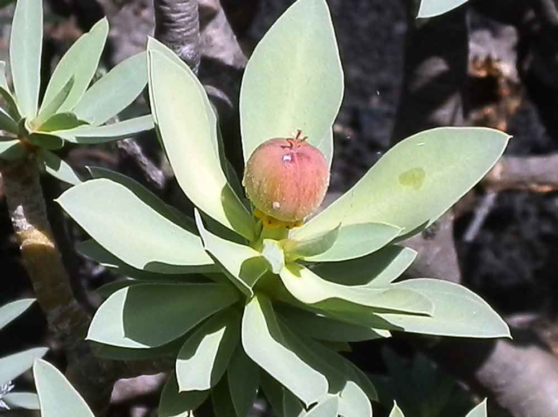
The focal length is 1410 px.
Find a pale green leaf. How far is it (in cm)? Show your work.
Pixel: (415, 180)
Opposite edges: (298, 234), (507, 135)
Size in pixels = √((507 − 298)² + (234 − 135)²) = 231 px
Physical size ≈ 5.5 cm
Depth = focal length × physical size / size in pixels = 1410 × 5.5 / 231 = 33.6 cm
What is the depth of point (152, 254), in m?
0.33
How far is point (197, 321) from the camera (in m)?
0.33
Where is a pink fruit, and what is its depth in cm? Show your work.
Pixel: (287, 178)
Opposite edges: (275, 217), (299, 130)
Size in pixels = √((299 − 275)² + (217 − 130)²) = 90 px
Physical size ≈ 2.1 cm
Depth = focal length × physical size / size in pixels = 1410 × 2.1 / 90 = 32.9 cm
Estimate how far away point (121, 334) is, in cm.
31.9
